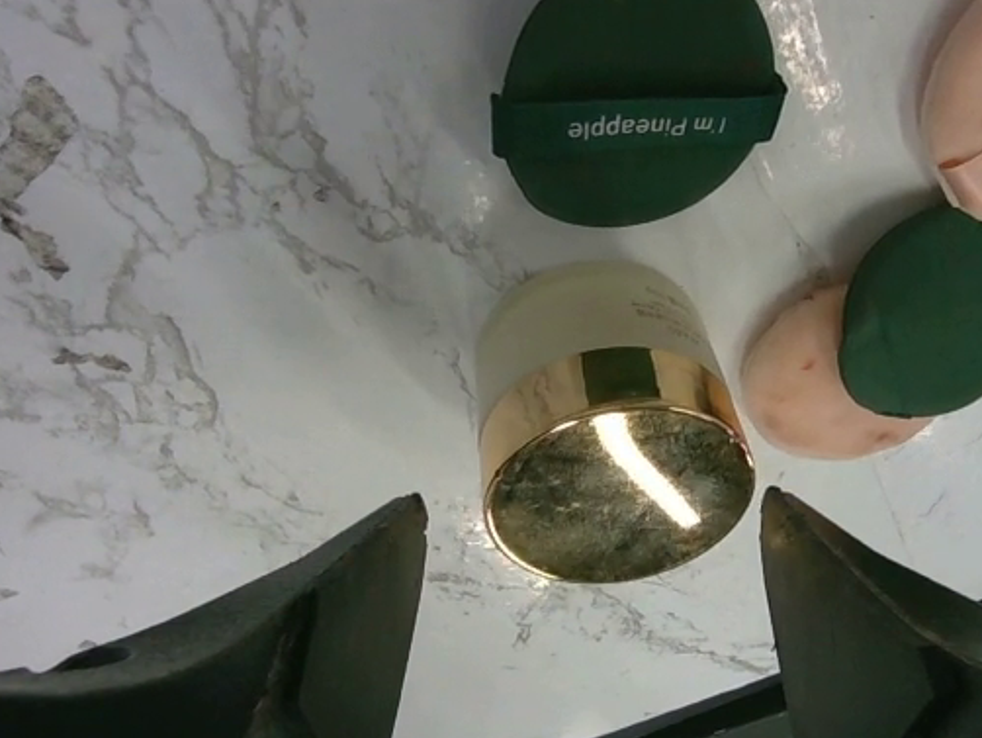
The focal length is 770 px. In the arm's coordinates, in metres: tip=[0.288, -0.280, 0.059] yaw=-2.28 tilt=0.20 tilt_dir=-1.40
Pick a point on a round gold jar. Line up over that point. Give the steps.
Round gold jar: at (617, 464)
Where the gripper would land: (589, 496)
Gap right in the image ≈ 0.006 m
Gap up in the image ≈ 0.009 m
Image right, in the arm's axes = (cos(yaw), sin(yaw)) = (cos(-2.28), sin(-2.28)) = (-0.651, -0.759)
Image up, in the arm's axes = (-sin(yaw), cos(yaw)) = (0.759, -0.651)
Move = gap right * image right + gap up * image up = 0.006 * (-0.651, -0.759) + 0.009 * (0.759, -0.651) = (0.003, -0.010) m
Goal = tip + move = (0.288, -0.280) + (0.003, -0.010) = (0.291, -0.290) m
Distance to move = sqrt(0.003^2 + (-0.010)^2) = 0.010 m
Lined up before moving (within 0.02 m)? 0.010 < 0.02, so yes
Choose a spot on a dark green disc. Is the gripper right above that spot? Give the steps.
Dark green disc: at (943, 292)
Where the gripper would land: (589, 496)
Gap right in the image ≈ 0.083 m
Gap up in the image ≈ 0.022 m
Image right, in the arm's axes = (cos(yaw), sin(yaw)) = (cos(-2.28), sin(-2.28)) = (-0.651, -0.759)
Image up, in the arm's axes = (-sin(yaw), cos(yaw)) = (0.759, -0.651)
Move = gap right * image right + gap up * image up = 0.083 * (-0.651, -0.759) + 0.022 * (0.759, -0.651) = (-0.037, -0.077) m
Goal = tip + move = (0.288, -0.280) + (-0.037, -0.077) = (0.251, -0.357) m
Distance to move = sqrt((-0.037)^2 + (-0.077)^2) = 0.085 m
Lined up (within 0.02 m)? 0.085 >= 0.02, so no
